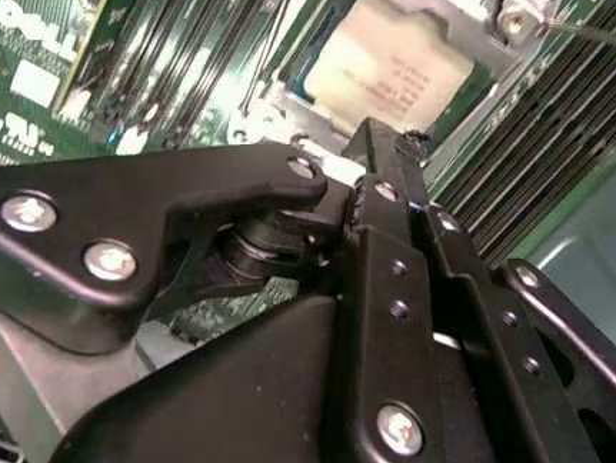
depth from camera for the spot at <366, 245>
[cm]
9.6

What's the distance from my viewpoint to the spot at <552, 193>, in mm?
201

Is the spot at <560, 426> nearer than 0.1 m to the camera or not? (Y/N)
Y

